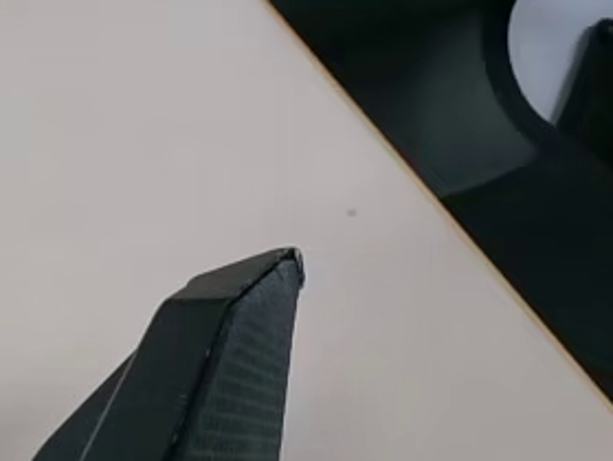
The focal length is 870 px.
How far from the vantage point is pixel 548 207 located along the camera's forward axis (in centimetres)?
77.8

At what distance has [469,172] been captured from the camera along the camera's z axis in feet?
2.592

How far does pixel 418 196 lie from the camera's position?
253mm

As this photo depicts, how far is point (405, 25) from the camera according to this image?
83.7 cm

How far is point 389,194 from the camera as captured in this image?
0.250 metres

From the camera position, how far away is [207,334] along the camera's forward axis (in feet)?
0.260

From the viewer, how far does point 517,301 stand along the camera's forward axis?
22.8 cm

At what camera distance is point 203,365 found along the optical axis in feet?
0.249
